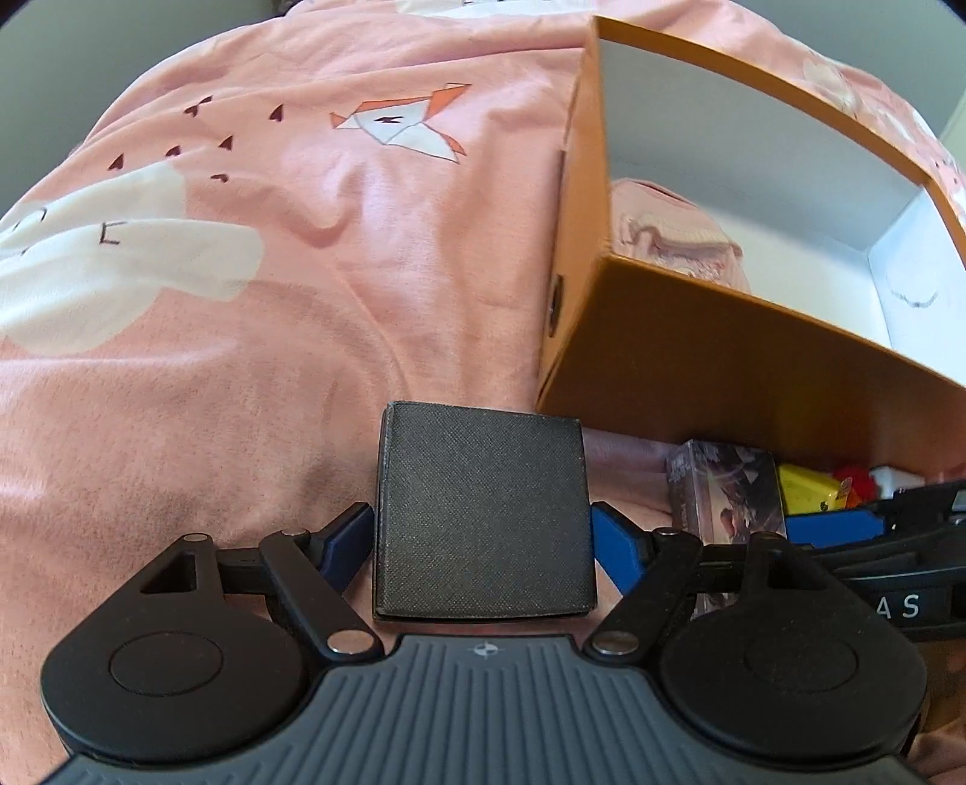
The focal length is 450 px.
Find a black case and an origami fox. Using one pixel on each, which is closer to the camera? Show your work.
Black case: at (483, 513), depth ≈ 13.4 cm
Origami fox: at (401, 124), depth ≈ 25.9 cm
Comparison: 13.4 < 25.9
Closer to the camera: black case
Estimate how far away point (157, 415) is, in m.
0.100
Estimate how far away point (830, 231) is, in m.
0.280
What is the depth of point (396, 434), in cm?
14.1
